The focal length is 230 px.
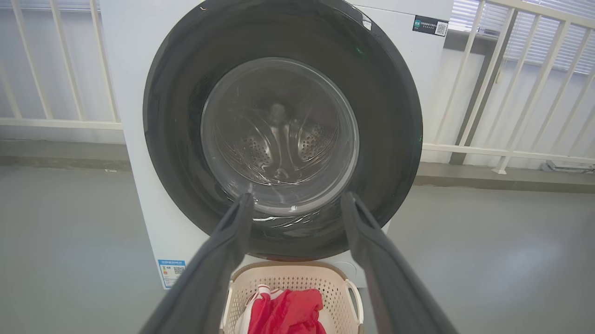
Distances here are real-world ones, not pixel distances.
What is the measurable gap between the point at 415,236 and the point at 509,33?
1291mm

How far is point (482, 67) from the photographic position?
133.3cm

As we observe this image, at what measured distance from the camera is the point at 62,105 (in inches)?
49.79

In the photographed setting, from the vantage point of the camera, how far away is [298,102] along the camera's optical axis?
17.44 inches

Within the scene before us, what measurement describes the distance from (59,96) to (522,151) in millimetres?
2959

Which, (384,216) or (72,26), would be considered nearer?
(384,216)

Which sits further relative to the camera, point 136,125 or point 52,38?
point 52,38

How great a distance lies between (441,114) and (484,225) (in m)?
0.731

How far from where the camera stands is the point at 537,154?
1.484 m

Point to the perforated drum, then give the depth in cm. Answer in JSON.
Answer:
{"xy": [278, 138], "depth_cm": 49.6}

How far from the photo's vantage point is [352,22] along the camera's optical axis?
31.2cm

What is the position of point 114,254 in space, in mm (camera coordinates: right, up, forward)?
(-620, -312, 745)

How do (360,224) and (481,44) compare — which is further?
(481,44)

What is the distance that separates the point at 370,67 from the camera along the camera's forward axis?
0.345 m

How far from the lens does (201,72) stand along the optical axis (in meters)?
0.380

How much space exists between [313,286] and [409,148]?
44.2 cm

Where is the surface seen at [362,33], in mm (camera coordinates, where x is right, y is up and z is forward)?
(94, 186, 317)

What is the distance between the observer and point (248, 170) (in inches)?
20.58
